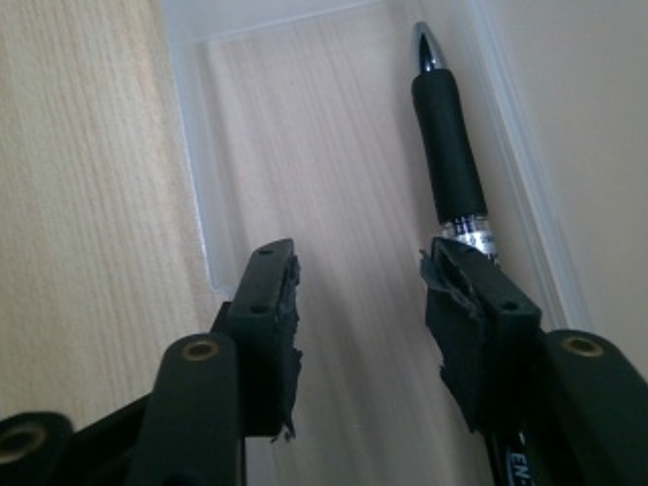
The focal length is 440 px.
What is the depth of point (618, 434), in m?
0.051
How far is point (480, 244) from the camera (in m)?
0.096
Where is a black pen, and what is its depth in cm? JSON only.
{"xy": [456, 183], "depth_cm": 10.5}
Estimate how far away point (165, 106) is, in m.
0.122
